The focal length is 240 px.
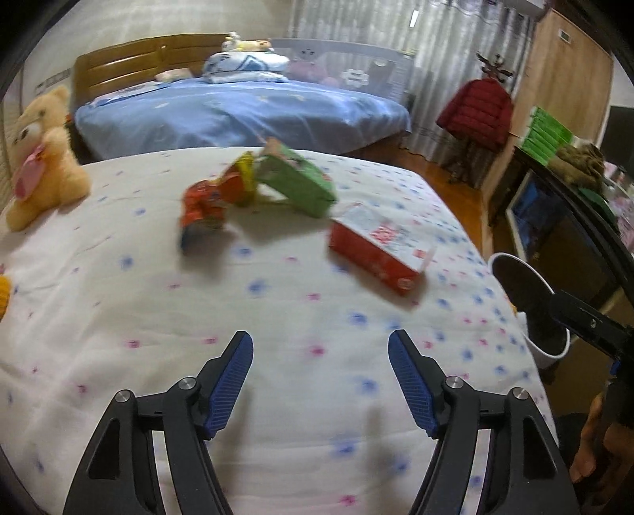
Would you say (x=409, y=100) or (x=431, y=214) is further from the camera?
(x=409, y=100)

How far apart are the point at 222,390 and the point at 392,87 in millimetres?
2100

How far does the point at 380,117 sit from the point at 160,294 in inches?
52.39

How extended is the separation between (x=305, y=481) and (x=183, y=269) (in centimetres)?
19.2

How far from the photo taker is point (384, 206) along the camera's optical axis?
0.322 meters

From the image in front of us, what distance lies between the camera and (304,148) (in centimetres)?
71.8

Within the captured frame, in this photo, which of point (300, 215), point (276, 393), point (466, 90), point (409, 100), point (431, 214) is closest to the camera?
point (276, 393)

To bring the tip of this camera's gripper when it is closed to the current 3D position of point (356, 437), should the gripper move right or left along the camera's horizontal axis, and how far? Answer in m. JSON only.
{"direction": "right", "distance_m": 0.023}

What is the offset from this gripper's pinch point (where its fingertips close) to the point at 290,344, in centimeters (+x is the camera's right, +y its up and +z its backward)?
(-2.1, -1.7, -4.1)

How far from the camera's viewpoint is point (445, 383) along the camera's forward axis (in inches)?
2.87

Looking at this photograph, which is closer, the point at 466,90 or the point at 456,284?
the point at 456,284

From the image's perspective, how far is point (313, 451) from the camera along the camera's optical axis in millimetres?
121

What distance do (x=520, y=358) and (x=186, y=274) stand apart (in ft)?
1.132

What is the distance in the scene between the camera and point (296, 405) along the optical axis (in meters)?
0.141

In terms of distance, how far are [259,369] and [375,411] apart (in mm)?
84

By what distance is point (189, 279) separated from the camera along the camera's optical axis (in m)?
0.191

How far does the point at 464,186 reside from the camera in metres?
1.961

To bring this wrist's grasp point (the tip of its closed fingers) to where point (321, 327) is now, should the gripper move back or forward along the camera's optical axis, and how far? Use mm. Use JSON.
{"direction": "forward", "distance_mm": 54}

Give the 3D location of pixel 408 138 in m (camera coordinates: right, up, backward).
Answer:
(0.923, 1.396, -2.198)

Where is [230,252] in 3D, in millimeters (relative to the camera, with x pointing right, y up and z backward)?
(-84, 18, -221)

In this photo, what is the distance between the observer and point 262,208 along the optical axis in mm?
274

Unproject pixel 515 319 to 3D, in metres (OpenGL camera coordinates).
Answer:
(0.236, -0.057, -0.227)

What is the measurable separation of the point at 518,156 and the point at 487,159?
3.496ft

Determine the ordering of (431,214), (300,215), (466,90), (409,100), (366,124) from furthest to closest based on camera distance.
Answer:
(409,100)
(466,90)
(366,124)
(431,214)
(300,215)

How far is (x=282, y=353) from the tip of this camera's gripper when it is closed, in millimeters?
49

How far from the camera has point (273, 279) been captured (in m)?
0.208

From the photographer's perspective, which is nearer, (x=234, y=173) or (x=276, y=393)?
(x=276, y=393)
